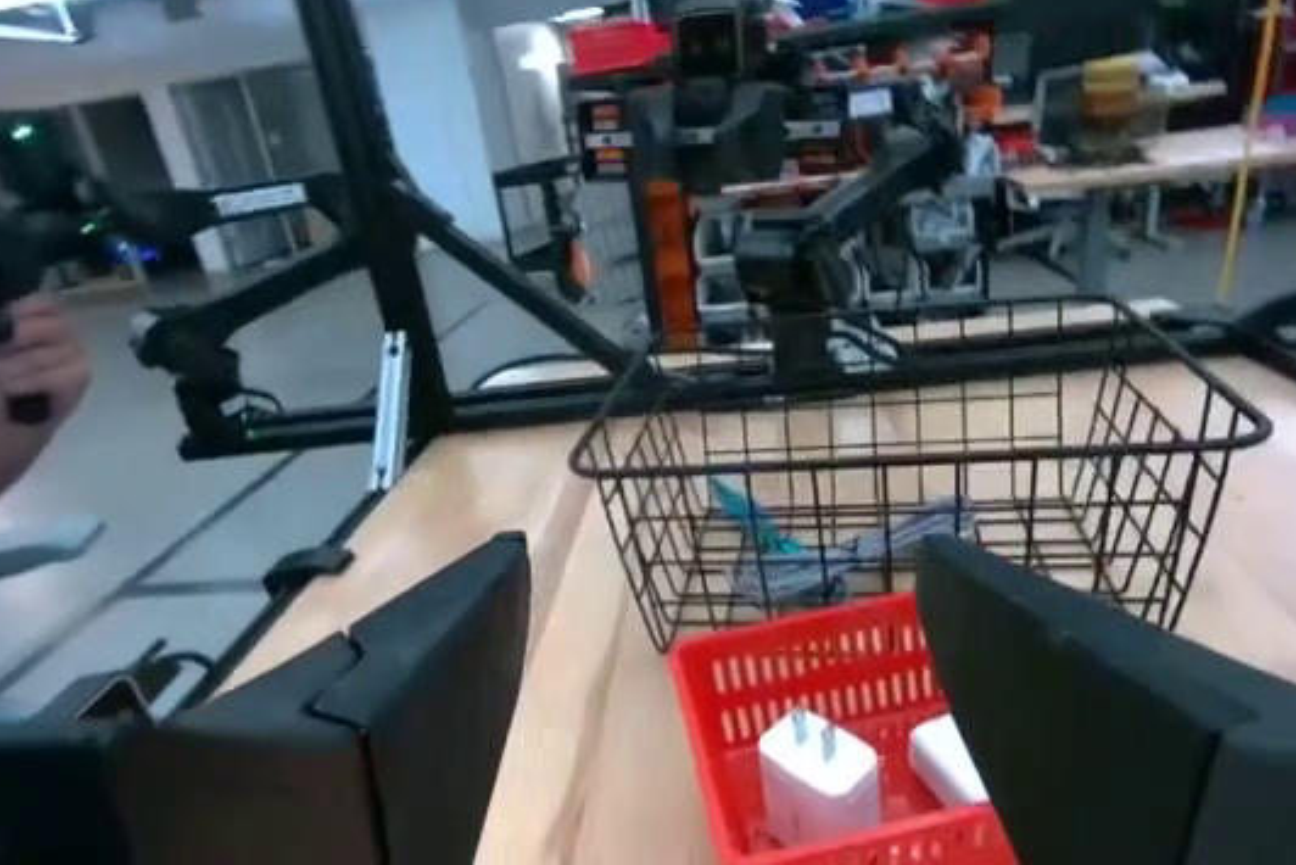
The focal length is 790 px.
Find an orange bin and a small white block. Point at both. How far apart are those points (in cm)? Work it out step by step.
Orange bin: at (834, 661), depth ≈ 33.8 cm
Small white block: at (819, 759), depth ≈ 27.0 cm
Gap across the image ≈ 2.5 cm
Depth gap = 33.8 − 27.0 = 6.8 cm
Straight-line distance = √(gap across the image² + depth gap²) = √(2.5² + 6.8²) = 7.2 cm
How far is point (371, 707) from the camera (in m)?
0.061
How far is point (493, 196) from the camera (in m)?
4.708
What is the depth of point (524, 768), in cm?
35.5
